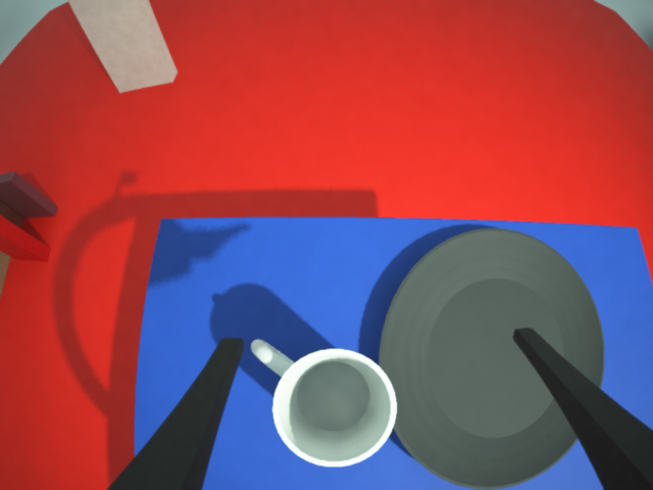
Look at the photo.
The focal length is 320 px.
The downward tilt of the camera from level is 67°.
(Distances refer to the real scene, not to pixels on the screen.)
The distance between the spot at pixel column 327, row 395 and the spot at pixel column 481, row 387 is 142mm.
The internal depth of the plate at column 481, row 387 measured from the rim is 20mm.
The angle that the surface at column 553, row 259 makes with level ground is 28°.
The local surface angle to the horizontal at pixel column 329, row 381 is 0°.
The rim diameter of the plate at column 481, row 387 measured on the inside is 247mm.
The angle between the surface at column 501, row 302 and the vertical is 90°.
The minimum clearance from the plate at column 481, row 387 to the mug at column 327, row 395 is 5mm.
